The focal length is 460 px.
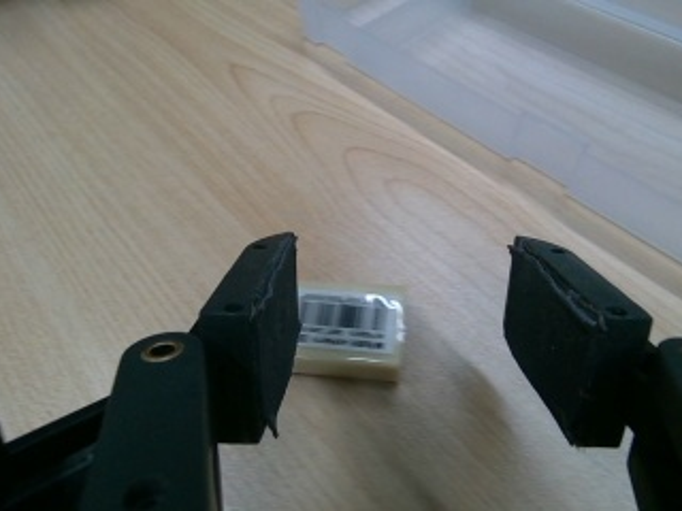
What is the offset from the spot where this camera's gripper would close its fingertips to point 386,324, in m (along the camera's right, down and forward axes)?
(-0.003, 0.011, 0.006)

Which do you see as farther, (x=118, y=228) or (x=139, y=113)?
(x=139, y=113)

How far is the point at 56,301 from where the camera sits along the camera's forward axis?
0.467 ft

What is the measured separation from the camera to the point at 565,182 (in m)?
0.15

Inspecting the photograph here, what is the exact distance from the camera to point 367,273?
137 mm

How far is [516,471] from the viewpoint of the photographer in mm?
103

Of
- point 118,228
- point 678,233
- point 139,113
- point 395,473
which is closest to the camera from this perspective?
point 395,473

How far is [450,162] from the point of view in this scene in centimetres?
15.8

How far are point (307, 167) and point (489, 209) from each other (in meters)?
0.06

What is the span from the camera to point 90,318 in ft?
0.45

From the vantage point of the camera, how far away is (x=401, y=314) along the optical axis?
0.12m

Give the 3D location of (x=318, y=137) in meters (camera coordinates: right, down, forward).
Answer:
(-0.008, -0.044, 0.172)

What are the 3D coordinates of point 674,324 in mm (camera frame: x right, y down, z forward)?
(89, 19, 119)

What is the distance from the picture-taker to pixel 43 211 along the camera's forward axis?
0.536 feet

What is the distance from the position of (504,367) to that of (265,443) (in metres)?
0.06

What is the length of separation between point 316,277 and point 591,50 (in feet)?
0.50

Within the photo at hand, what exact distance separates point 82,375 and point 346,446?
7.4 cm

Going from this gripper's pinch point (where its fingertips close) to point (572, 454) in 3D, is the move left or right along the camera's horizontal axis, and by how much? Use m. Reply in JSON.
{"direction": "right", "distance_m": 0.039}

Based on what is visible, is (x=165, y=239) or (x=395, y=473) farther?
(x=165, y=239)

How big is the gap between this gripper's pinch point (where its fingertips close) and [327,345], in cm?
2.5

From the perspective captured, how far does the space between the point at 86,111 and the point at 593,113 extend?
199 mm

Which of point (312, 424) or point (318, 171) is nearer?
point (312, 424)

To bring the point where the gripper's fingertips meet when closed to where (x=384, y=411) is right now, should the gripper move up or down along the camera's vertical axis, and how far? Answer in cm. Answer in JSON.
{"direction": "down", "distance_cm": 3.2}

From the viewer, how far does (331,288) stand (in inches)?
4.97

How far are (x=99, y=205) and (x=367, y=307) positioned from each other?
10.4cm

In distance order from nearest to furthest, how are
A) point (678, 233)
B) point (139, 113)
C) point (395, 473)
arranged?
point (395, 473)
point (678, 233)
point (139, 113)

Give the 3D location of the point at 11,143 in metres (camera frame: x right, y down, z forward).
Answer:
(-0.128, -0.044, 0.186)
